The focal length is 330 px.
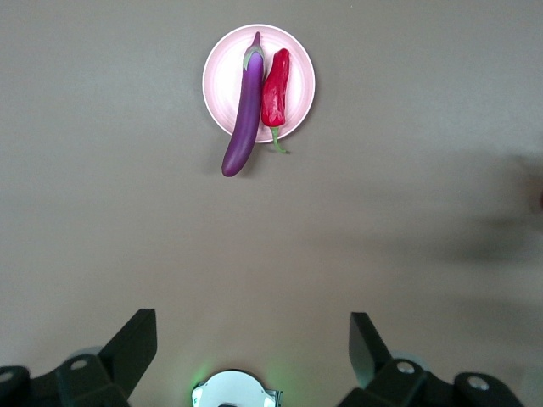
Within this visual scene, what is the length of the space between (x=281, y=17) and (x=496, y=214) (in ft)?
1.790

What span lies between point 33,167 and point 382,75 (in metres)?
0.694

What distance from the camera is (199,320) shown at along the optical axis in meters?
0.709

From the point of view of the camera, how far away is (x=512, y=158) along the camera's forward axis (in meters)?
0.605

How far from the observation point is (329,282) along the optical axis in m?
0.676

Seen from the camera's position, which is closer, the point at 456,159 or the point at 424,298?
the point at 456,159

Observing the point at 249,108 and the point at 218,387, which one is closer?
the point at 249,108

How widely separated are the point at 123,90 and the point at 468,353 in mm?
881

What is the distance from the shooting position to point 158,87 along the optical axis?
606 mm

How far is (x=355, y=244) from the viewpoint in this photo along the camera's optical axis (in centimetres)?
65.6

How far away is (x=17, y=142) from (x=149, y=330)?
69.3 centimetres

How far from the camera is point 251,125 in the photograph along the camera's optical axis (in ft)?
1.797

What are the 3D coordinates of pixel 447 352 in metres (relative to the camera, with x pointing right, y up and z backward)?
(0.372, -0.312, -0.699)

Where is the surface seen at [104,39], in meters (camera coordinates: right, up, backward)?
(-0.307, 0.305, -0.591)

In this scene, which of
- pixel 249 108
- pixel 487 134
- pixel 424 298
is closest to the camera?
pixel 249 108

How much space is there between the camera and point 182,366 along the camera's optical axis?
0.737 meters

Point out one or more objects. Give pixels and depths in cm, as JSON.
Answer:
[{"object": "eggplant", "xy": [244, 106], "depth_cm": 55.1}]

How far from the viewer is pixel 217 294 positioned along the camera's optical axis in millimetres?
693
